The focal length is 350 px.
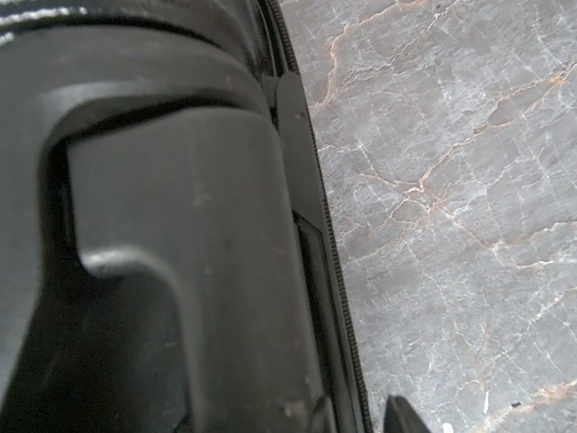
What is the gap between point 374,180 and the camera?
0.258m

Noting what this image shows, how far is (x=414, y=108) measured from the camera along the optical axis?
25.6 cm

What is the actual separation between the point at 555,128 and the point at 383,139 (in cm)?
12.6

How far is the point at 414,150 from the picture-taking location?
25.5 cm

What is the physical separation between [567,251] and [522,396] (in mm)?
102

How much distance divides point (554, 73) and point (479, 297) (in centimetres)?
16.4

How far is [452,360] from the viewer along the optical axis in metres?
0.246

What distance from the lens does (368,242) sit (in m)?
0.256

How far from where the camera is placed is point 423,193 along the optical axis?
0.253m

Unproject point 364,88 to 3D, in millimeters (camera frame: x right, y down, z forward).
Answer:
(58, -91, 261)

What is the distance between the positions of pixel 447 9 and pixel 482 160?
111 millimetres

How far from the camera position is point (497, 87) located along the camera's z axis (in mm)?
250

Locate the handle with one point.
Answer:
(178, 224)

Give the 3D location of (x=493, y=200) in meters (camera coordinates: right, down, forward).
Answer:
(0.151, -0.011, 0.247)

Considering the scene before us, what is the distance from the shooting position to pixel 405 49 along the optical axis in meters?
0.259
